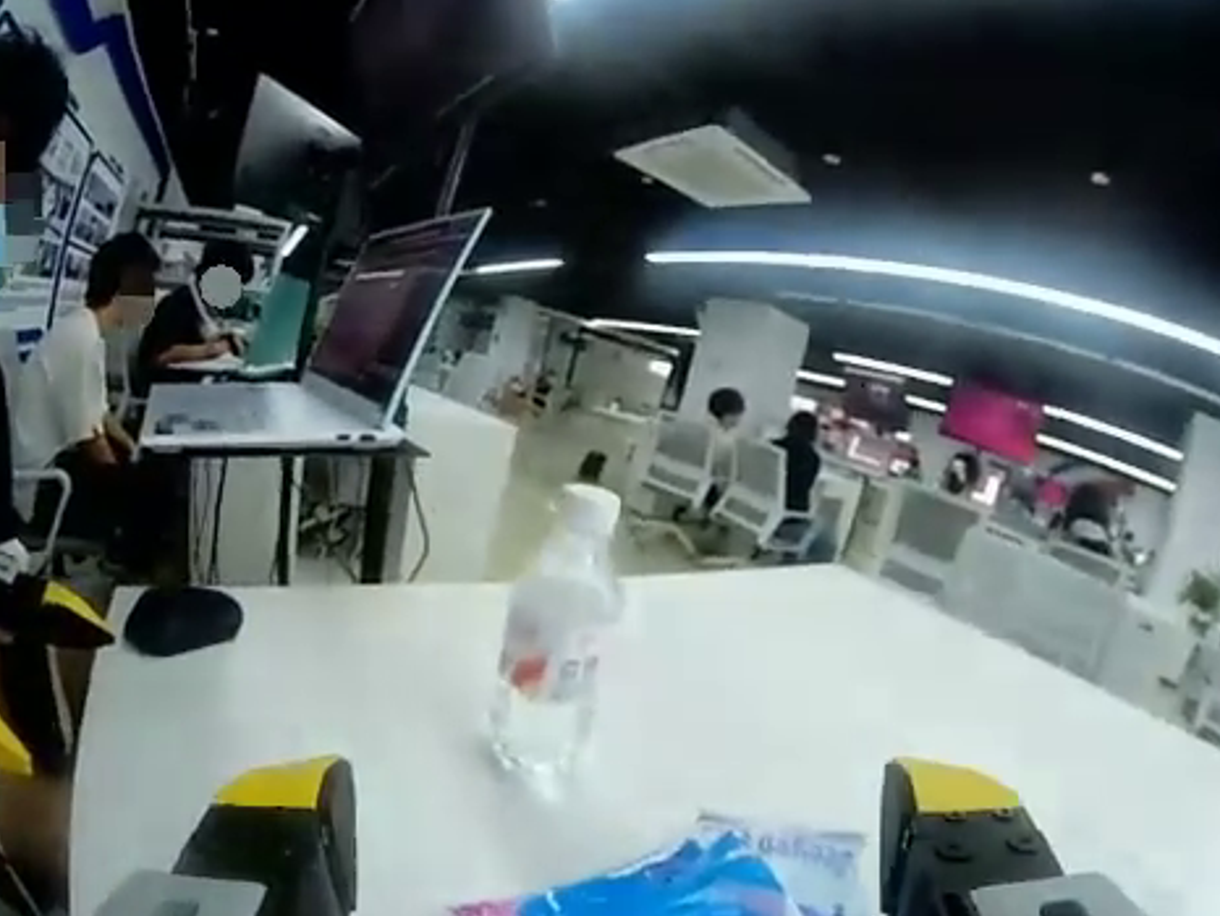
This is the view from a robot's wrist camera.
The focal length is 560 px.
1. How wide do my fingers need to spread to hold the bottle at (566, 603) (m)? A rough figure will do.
Around 0.05 m across.
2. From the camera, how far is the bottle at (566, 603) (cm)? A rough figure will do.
The bottle at (566, 603) sits about 28 cm away.
